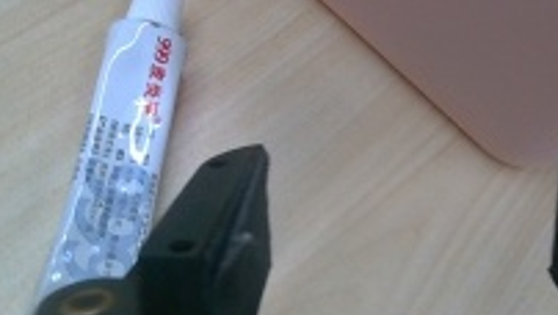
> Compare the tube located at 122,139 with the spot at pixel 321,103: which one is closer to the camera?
the tube located at 122,139
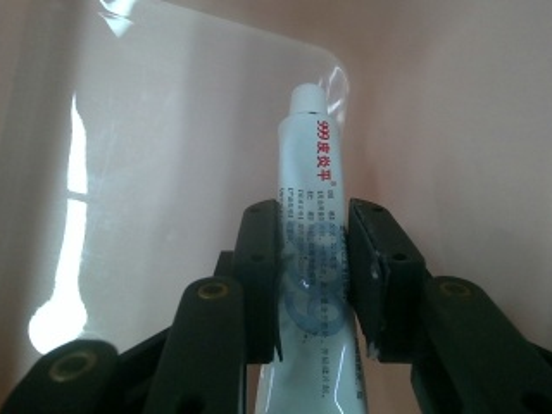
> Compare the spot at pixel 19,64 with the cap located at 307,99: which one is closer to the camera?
the cap located at 307,99
